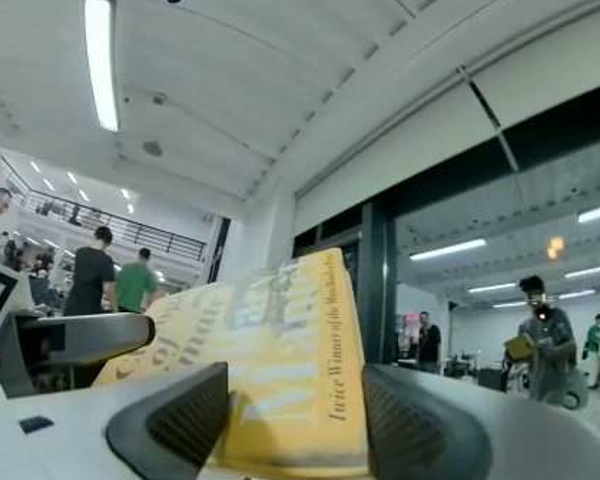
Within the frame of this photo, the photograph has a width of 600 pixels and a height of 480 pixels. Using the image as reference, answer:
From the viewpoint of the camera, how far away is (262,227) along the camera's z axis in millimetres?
2223

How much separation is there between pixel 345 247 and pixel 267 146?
1314 millimetres

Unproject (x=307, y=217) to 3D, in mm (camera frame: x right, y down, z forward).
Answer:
(64, -203, 1896)

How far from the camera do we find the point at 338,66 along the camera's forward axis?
4.153ft

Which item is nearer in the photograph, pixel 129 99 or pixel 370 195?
pixel 370 195

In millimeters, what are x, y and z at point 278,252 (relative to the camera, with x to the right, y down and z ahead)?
(-193, 115, 1940)

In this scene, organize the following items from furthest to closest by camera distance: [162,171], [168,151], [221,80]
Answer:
1. [162,171]
2. [168,151]
3. [221,80]

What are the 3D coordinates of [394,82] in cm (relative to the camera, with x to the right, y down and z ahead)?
(54.1, -91.4, 106.1)

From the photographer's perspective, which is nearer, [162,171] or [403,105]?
[403,105]

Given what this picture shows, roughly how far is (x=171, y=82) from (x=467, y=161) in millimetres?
2136

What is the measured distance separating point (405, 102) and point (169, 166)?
102.03 inches

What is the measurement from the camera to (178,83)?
1.40m

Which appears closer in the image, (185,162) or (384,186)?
(384,186)

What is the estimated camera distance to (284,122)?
1.77 meters

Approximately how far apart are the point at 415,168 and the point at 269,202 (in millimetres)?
1543

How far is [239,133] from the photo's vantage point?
1.91 m

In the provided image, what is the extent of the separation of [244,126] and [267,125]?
21.2cm

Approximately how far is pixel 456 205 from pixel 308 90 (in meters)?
2.17

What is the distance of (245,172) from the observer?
2452mm

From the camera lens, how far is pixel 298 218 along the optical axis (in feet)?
6.67

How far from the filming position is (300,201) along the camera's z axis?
2130 millimetres

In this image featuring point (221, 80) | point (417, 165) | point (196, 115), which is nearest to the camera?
point (417, 165)

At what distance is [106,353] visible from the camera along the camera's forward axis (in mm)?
97
